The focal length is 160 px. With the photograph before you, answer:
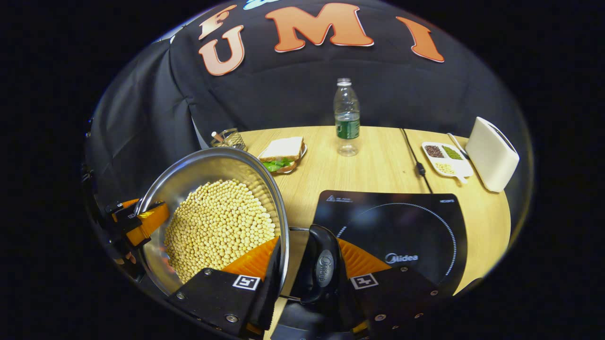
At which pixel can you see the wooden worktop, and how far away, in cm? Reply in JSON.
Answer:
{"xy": [378, 160], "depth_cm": 36.4}

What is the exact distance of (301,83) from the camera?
18.32 inches

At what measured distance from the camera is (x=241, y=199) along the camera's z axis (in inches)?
8.16

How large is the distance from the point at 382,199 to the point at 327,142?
0.31 m

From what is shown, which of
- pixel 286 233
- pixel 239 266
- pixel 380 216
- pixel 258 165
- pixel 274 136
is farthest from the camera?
pixel 274 136

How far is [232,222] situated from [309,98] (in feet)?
1.75

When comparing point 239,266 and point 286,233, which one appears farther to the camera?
point 286,233

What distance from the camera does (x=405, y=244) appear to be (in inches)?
6.04

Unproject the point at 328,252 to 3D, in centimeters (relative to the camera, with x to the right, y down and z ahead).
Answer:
(1.9, 6.9, 10.0)

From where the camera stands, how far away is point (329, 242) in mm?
112

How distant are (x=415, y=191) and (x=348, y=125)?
0.23 m

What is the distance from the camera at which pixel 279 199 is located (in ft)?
0.40

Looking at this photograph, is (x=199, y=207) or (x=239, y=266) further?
(x=199, y=207)

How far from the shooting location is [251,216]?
187 millimetres

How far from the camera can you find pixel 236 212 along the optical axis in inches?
7.72

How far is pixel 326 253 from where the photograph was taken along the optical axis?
9.9 centimetres

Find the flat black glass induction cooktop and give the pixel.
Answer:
[401,231]

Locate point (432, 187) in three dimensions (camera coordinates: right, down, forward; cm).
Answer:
(29.1, 3.6, 24.5)

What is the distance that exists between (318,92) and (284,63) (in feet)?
0.61
